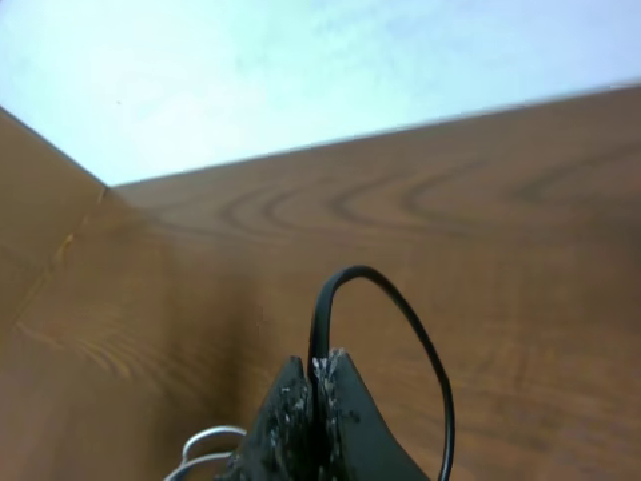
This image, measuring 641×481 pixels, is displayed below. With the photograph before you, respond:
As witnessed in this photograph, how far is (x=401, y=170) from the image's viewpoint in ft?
1.492

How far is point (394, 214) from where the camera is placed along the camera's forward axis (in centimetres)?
42.4

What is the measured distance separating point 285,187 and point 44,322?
0.529m

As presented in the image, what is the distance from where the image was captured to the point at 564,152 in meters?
0.357

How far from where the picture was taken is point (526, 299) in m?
0.306

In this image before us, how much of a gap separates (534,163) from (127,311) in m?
0.541

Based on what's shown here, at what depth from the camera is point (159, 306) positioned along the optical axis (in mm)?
567

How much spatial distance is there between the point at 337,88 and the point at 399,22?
0.111 metres

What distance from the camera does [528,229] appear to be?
336 millimetres

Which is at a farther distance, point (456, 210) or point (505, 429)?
point (456, 210)

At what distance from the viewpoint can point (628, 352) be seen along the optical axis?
0.838ft

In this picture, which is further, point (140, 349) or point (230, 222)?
point (230, 222)

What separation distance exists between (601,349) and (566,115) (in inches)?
8.31

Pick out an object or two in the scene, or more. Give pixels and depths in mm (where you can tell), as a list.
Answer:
- black cable (349, 273)
- pale strip (351, 67): 448 mm

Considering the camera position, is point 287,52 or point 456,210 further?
point 287,52

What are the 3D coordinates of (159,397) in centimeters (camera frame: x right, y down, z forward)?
(-17.5, 17.1, 46.5)

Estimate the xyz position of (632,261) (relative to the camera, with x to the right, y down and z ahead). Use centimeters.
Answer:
(20.0, 1.3, 28.3)

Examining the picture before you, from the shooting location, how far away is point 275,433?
6.3cm
